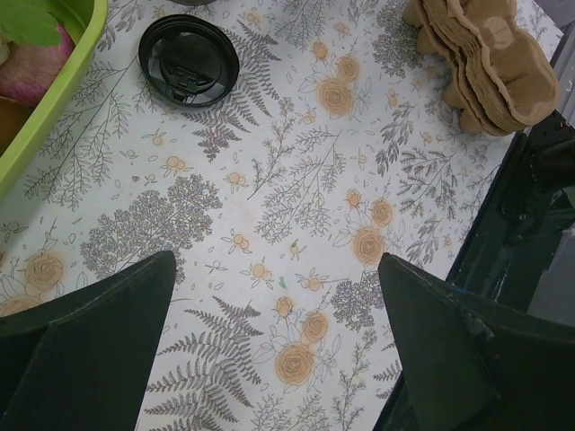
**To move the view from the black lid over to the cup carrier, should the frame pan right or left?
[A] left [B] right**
B

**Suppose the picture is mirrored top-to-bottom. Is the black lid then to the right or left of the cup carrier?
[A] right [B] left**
B

